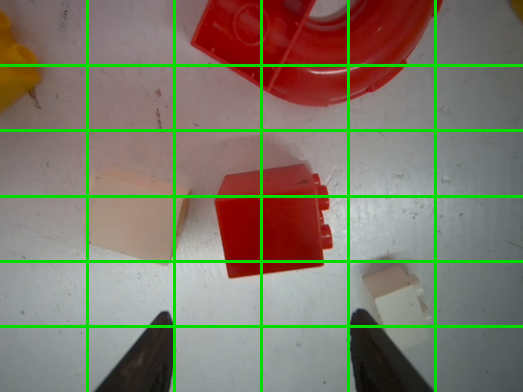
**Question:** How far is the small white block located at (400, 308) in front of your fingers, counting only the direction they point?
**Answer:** 2.9 cm

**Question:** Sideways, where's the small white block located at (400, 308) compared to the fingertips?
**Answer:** 6.7 cm to the right

